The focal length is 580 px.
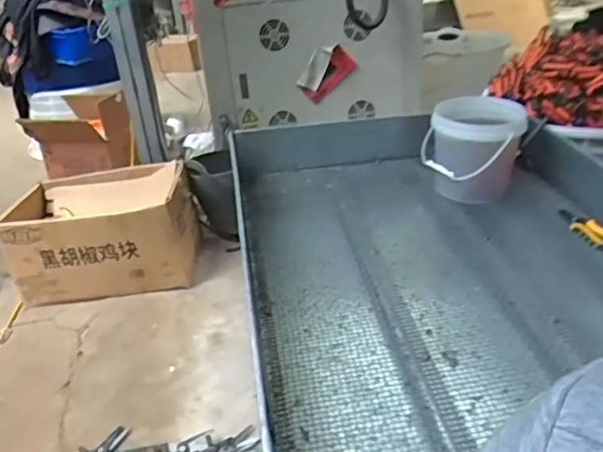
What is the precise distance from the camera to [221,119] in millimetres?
2038

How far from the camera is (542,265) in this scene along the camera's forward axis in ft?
3.98

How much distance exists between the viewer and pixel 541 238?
1294 mm

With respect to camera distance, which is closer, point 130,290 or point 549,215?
point 549,215

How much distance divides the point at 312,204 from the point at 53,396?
752 mm

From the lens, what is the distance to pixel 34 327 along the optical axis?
151.0 centimetres

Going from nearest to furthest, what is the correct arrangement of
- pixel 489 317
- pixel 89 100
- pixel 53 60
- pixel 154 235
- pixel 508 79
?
pixel 489 317, pixel 154 235, pixel 508 79, pixel 89 100, pixel 53 60

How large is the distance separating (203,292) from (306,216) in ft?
1.18

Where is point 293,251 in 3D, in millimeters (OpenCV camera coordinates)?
(-18, 58, 1325)

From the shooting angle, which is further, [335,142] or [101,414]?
[335,142]

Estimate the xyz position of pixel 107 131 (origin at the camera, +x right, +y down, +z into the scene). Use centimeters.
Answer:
(-74.3, -36.4, 222.4)

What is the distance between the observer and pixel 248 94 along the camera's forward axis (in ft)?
6.38

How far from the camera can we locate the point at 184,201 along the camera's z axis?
1.63 metres

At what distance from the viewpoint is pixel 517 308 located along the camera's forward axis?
1109 millimetres

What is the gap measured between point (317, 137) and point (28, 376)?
929mm

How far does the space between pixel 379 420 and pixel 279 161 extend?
842 mm

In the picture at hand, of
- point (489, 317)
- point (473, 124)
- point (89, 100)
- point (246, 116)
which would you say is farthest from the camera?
point (89, 100)

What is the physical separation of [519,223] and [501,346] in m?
0.41

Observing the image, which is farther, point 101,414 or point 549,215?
point 549,215

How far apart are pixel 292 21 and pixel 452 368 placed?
1202mm

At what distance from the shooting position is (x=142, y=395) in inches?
49.26

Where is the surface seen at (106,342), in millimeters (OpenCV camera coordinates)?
(-483, 287, 1434)

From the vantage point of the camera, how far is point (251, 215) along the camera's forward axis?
4.629ft
